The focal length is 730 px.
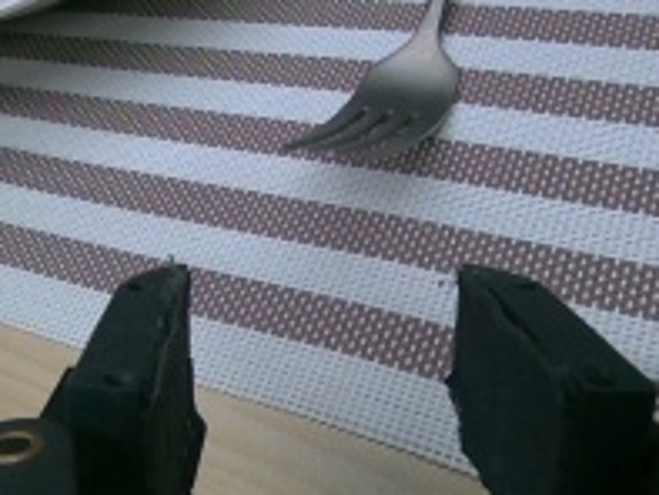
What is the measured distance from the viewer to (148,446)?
0.07 m

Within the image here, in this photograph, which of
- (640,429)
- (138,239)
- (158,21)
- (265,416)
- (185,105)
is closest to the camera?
(640,429)

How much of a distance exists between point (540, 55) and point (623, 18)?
0.069ft

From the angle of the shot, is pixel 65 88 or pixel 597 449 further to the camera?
pixel 65 88

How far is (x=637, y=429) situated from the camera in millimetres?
71

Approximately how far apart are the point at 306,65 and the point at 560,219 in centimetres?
7.8

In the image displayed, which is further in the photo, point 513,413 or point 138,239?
point 138,239

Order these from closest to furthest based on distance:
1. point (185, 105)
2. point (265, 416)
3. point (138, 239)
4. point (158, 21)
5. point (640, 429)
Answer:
point (640, 429) < point (265, 416) < point (138, 239) < point (185, 105) < point (158, 21)

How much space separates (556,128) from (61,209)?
0.391 feet

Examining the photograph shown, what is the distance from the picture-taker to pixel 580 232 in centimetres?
14.8

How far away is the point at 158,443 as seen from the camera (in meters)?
0.07

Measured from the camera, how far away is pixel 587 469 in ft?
0.24

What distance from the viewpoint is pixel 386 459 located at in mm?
129

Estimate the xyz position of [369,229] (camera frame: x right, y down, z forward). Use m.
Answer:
(0.008, -0.004, 0.158)

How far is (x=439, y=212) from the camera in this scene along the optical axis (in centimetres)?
15.7

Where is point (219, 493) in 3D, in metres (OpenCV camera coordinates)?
(-0.021, 0.045, 0.131)

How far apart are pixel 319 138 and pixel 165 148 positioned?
4.7 centimetres

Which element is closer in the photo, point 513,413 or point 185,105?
point 513,413

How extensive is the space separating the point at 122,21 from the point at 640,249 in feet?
0.53

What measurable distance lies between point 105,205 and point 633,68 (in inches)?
4.98

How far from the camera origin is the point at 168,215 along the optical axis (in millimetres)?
171

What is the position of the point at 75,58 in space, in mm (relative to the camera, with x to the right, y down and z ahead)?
(-77, -57, 215)

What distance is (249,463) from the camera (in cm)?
13.4
